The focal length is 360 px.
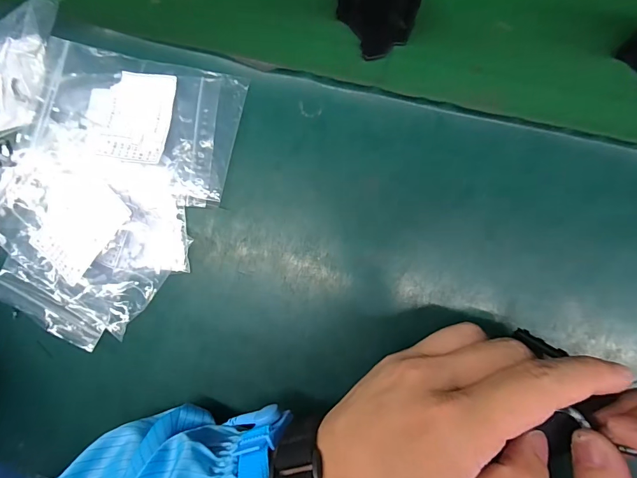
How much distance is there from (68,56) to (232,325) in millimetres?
235

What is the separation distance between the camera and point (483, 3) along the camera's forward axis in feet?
0.891

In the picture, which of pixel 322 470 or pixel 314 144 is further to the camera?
pixel 314 144

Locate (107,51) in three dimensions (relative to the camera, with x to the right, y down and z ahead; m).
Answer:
(-0.159, -0.141, 0.266)

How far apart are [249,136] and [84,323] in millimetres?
183

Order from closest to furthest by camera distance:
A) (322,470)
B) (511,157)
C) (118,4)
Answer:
(322,470), (511,157), (118,4)

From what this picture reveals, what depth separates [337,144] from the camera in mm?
261

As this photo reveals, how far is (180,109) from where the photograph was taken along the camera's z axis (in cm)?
26.5

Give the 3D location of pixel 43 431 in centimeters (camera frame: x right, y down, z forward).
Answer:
(-21.1, 14.7, 26.8)

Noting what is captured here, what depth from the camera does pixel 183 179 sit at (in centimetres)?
25.8

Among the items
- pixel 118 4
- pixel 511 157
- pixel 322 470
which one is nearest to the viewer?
pixel 322 470

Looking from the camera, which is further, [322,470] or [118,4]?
[118,4]

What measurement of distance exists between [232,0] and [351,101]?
0.131m

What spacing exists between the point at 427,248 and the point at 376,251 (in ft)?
0.115

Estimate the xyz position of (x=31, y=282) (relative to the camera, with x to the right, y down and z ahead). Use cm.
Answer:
(-21.7, 3.3, 26.4)

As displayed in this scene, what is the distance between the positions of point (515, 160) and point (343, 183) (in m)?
0.116

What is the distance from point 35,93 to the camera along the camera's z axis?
259 millimetres

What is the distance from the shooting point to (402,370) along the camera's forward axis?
0.581 feet

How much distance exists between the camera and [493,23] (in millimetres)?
272

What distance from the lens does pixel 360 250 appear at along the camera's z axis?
0.258 metres

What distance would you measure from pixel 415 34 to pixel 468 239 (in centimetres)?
15.5

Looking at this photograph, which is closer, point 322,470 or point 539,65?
point 322,470

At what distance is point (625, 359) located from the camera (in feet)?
0.789
